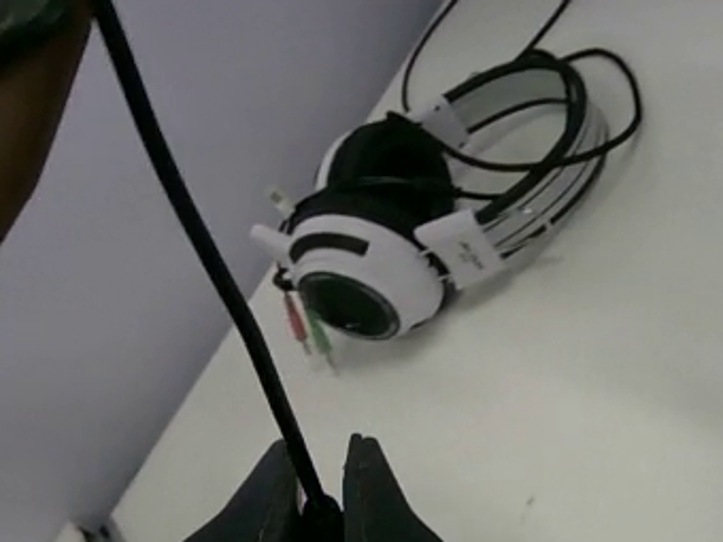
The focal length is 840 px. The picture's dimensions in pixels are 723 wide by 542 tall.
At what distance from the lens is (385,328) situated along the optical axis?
0.498 m

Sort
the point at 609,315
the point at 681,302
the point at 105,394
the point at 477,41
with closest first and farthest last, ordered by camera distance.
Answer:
the point at 681,302 → the point at 609,315 → the point at 477,41 → the point at 105,394

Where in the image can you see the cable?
(181, 198)

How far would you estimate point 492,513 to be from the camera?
385mm

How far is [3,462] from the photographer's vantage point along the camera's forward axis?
0.738m

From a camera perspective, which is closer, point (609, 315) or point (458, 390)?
point (609, 315)

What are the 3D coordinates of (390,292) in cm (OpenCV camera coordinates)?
(1.6, 1.3, 47.2)

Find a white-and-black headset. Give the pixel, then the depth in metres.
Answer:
(407,239), 0.472 metres

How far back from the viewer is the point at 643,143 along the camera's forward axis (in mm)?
463

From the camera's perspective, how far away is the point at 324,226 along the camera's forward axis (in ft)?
1.572

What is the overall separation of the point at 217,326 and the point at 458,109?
35.9 centimetres

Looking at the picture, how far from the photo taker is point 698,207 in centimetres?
40.2

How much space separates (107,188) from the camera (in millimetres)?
760

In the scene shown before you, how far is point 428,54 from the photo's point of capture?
76.9 cm

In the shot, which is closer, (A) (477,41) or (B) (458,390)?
(B) (458,390)

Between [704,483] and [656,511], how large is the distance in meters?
0.022

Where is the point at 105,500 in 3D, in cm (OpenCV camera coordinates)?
(-24.4, 21.9, 78.2)

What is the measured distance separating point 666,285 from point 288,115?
515 millimetres

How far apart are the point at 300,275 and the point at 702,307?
22.4 centimetres
